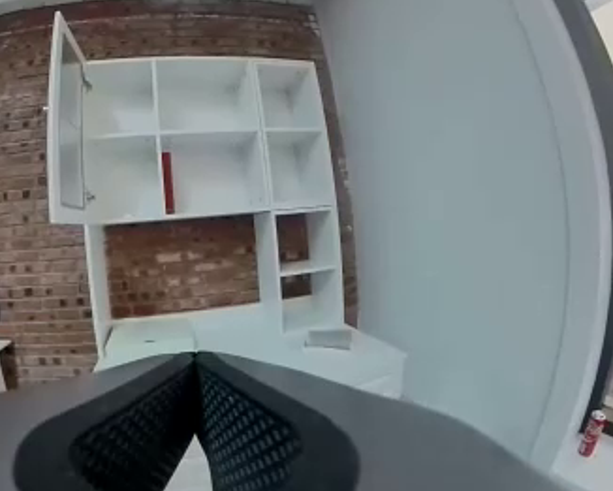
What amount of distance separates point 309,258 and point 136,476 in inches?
58.45

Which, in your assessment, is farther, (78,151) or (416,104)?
(416,104)

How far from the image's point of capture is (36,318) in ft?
2.990

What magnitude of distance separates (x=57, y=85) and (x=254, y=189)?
84.5cm

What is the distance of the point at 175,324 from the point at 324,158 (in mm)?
958

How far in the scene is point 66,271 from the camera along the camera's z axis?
3.203ft

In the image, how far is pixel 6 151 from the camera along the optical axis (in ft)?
2.566

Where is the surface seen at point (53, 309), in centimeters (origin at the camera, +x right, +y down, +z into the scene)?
(-112.9, 34.0, 95.2)

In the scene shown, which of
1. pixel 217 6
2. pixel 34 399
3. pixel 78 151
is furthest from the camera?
pixel 217 6

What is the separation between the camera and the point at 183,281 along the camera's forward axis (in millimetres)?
1246

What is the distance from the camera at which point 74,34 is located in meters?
0.888

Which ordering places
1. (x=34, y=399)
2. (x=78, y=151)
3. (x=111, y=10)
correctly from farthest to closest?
(x=111, y=10), (x=78, y=151), (x=34, y=399)

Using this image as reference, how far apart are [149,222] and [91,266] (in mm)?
402

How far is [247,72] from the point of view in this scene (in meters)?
1.059

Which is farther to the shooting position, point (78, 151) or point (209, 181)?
point (209, 181)

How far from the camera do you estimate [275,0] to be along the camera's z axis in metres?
1.406

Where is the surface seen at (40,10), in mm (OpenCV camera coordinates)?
(-1326, -1312, 761)

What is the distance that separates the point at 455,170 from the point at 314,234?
65.1 cm

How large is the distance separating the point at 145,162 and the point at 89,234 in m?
0.408

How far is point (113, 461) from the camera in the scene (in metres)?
0.055

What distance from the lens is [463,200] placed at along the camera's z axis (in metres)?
1.057

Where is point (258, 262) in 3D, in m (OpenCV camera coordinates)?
(-0.218, 0.081, 1.318)

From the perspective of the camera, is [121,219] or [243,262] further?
[243,262]
